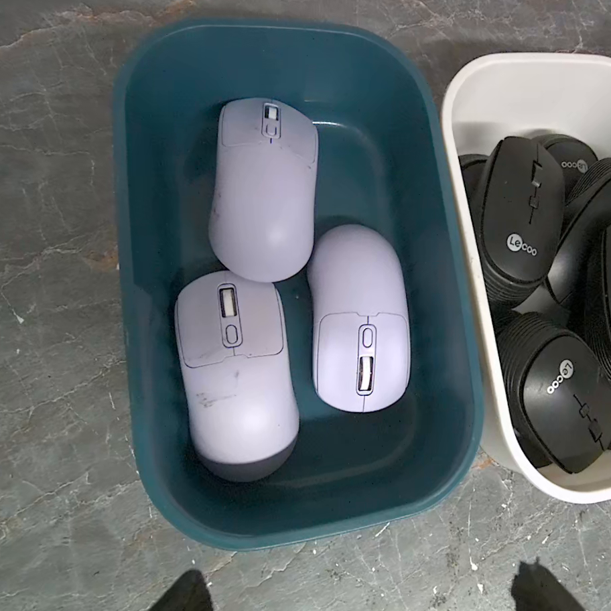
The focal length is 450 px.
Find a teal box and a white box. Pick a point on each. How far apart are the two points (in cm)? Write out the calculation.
Teal box: at (377, 465), depth ≈ 27.3 cm
White box: at (511, 94), depth ≈ 29.5 cm
Difference across the image ≈ 23.9 cm
Depth difference = 29.5 - 27.3 = 2.2 cm
Total distance = sqrt(difference across the image^2 + depth difference^2) = sqrt(23.9^2 + 2.2^2) = 24.0 cm
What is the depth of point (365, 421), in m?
0.277
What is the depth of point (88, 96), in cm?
27.6
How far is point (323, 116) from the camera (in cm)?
29.4
